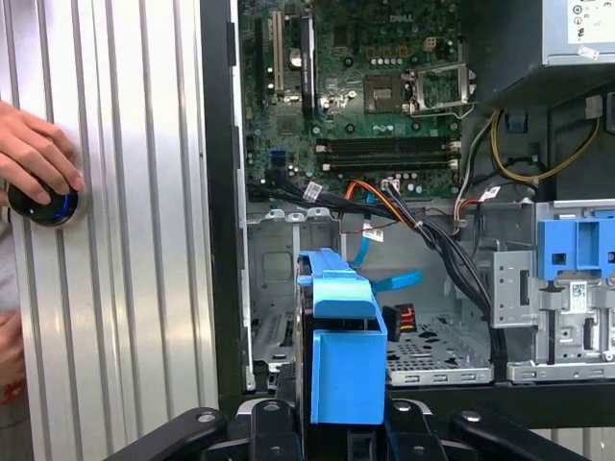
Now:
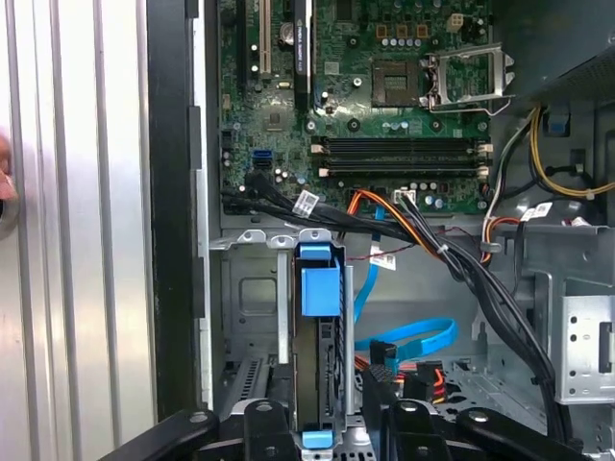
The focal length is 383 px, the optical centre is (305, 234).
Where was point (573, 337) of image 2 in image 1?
[501, 280]
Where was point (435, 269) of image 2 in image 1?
[419, 243]
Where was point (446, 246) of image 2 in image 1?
[421, 222]
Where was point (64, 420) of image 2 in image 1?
[127, 366]
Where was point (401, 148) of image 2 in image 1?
[387, 146]
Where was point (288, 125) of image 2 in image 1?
[298, 130]
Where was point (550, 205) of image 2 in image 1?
[498, 188]
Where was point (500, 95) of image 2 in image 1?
[465, 102]
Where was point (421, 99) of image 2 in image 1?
[403, 106]
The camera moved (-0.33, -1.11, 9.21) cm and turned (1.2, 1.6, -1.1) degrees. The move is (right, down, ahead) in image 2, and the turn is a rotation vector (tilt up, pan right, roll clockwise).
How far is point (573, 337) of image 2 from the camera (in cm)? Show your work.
Same point in image 1: (501, 280)
Lens distortion: small
Without the rotation = (501, 280) rotated by (-1.2, -1.6, 1.1) degrees = (487, 291)
Shift in x = 487 - 573 = -86 px
Pixels from centre = 487 - 305 = 182 px
Depth = (focal length * move right - pixels from centre * move ahead) / shift = (383 * (-0.33) - 182 * 9.21) / (-86) = (-126.39 - 1676.22) / (-86) = -1802.61 / (-86) = 21.0 cm
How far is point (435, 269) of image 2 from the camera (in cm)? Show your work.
Same point in image 1: (419, 243)
Lens distortion: small
Without the rotation = (419, 243) rotated by (-1.2, -1.6, 1.1) degrees = (407, 253)
Shift in x = 407 - 435 = -28 px
Pixels from centre = 407 - 305 = 102 px
Depth = (focal length * move right - pixels from centre * move ahead) / shift = (383 * (-0.33) - 102 * 9.21) / (-28) = (-126.39 - 939.42) / (-28) = -1065.81 / (-28) = 38.1 cm
